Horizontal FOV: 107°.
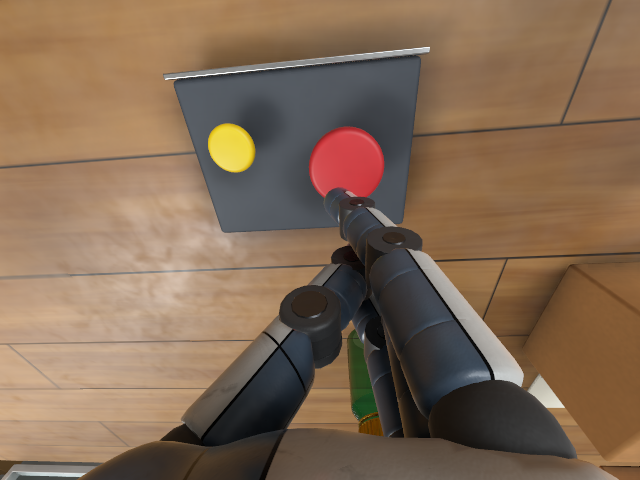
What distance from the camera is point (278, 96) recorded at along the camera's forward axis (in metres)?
0.177

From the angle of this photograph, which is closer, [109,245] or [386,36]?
[386,36]

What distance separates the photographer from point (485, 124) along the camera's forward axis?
20.6 centimetres

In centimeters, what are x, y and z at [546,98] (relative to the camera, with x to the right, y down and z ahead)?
(18.4, -11.5, 19.4)

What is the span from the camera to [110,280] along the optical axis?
31.7 centimetres

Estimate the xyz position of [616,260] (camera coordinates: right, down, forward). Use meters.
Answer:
(0.337, 0.023, 0.271)

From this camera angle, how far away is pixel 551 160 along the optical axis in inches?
8.61

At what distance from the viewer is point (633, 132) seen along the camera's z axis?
0.671 ft

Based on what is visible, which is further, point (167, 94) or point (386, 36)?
point (167, 94)

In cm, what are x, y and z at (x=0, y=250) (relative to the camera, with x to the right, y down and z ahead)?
(-39.9, 1.3, 29.8)

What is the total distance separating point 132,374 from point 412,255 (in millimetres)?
575

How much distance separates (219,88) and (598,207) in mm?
368

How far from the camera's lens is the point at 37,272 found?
12.40 inches

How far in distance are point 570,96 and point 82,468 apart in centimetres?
130.0

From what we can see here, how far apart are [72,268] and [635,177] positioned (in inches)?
24.74

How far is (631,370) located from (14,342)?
818 millimetres

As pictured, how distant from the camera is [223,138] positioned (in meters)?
0.169

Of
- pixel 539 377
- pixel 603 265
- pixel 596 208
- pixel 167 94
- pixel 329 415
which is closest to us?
pixel 167 94

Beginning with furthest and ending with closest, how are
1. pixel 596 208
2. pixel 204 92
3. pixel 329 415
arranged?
pixel 329 415 → pixel 596 208 → pixel 204 92

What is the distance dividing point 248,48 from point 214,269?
0.761 feet

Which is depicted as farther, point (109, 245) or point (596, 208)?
point (109, 245)

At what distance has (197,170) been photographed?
236 mm

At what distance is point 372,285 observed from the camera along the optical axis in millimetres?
71
